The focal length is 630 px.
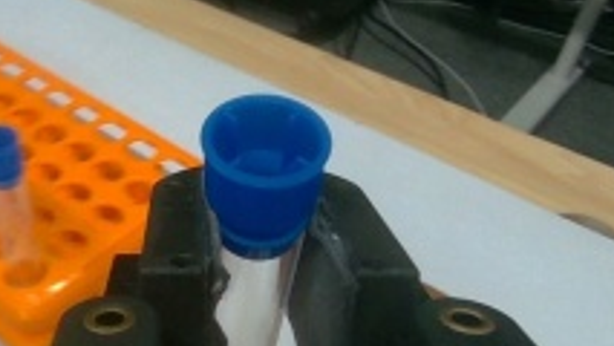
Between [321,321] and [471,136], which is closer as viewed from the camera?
[321,321]

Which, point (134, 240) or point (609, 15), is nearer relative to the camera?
point (134, 240)

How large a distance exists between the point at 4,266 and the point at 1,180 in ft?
0.194

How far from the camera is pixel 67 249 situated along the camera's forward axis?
0.262 m

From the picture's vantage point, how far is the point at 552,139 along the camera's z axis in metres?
1.533

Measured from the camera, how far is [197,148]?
396 millimetres

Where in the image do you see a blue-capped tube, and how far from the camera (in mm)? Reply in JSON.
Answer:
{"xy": [260, 263], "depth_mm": 84}

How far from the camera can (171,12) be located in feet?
1.852

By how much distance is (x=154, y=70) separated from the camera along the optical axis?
45.5 centimetres

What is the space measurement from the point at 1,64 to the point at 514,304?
0.321 meters

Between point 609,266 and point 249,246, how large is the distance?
33.2 cm

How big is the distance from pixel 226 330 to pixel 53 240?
0.197 meters

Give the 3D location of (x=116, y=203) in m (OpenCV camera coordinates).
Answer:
(-0.088, 0.014, 0.281)

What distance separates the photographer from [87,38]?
479 mm

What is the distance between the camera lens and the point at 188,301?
0.243 feet

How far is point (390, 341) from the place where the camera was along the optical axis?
0.261 feet

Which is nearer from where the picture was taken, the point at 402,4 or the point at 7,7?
the point at 7,7

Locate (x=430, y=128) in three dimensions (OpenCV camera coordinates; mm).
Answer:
(86, -32, 477)
